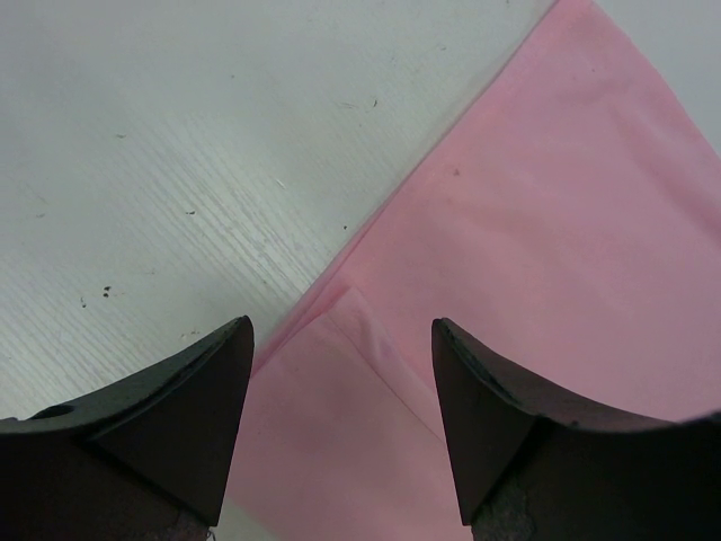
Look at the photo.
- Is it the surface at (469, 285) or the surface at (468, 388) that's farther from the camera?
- I think the surface at (469, 285).
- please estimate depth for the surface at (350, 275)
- Maybe 228 mm.
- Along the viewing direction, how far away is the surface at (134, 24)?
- 202 mm from the camera.
